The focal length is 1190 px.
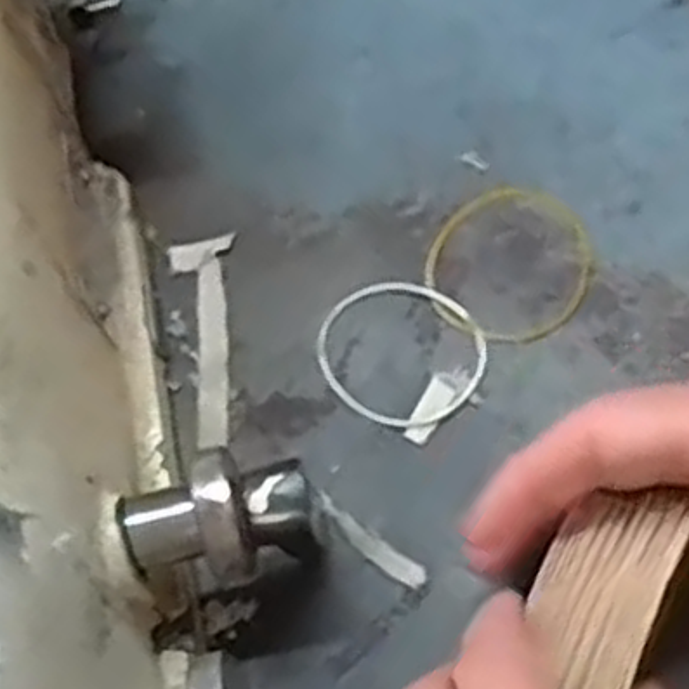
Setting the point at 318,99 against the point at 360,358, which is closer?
the point at 360,358

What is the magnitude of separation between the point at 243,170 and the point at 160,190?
29mm

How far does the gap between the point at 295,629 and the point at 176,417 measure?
78 millimetres

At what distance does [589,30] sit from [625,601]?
0.214m

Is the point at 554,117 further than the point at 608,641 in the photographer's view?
Yes

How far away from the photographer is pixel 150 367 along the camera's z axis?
1.228ft

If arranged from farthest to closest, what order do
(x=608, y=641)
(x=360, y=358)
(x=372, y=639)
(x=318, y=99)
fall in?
(x=318, y=99) > (x=360, y=358) > (x=372, y=639) > (x=608, y=641)

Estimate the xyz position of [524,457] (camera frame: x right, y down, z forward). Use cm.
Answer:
(4.5, 2.8, 29.6)

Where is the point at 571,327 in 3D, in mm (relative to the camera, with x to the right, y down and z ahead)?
(72, -6, 378)

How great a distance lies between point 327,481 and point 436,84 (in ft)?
0.482

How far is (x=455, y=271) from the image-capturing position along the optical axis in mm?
391

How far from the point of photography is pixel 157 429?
362mm

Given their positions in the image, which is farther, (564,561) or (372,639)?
(372,639)

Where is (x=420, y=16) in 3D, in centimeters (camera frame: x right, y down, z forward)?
(2.7, -11.5, 42.8)

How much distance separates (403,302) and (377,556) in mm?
85

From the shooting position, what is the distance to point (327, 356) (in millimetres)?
381

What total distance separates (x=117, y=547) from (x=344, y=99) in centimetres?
18.6

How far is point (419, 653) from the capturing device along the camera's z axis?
34.1 centimetres

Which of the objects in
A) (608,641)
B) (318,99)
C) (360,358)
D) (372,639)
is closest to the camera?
(608,641)

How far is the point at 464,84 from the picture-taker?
1.368ft

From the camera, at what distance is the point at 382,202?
1.322 feet

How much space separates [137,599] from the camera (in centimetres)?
31.1

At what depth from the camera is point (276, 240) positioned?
0.402m
